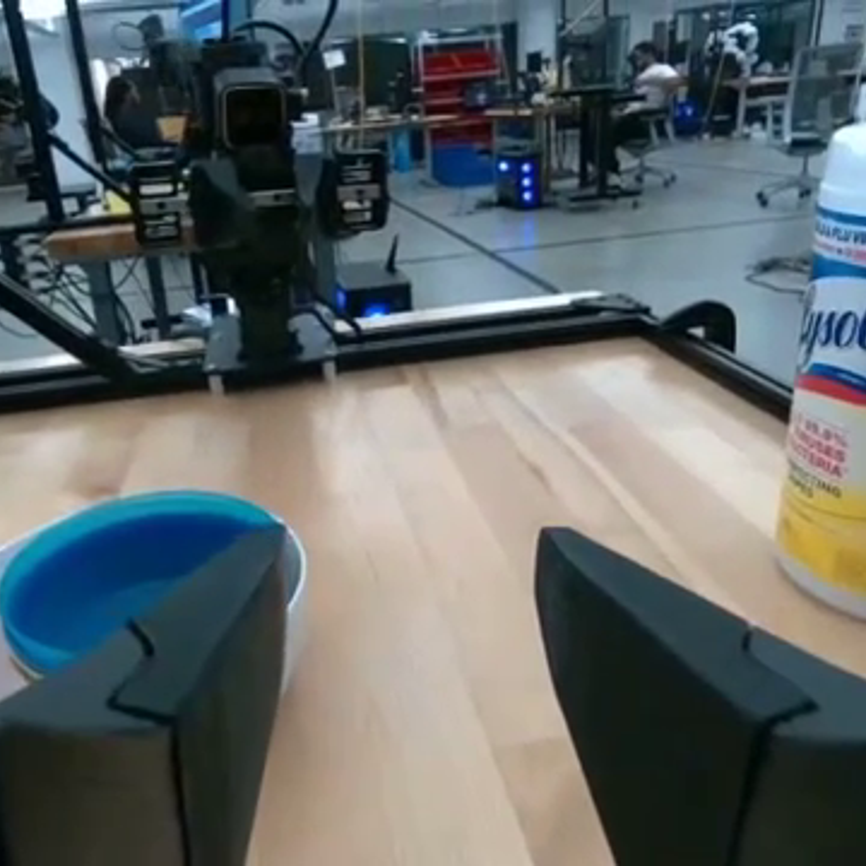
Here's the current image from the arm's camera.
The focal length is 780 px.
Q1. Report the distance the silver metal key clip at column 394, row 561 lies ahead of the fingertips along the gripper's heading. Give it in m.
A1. This image doesn't seem to have a silver metal key clip in it.

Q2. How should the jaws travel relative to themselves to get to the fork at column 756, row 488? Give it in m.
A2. This photo doesn't show any fork.

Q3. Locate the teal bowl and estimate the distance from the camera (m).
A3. column 133, row 573, 0.371 m

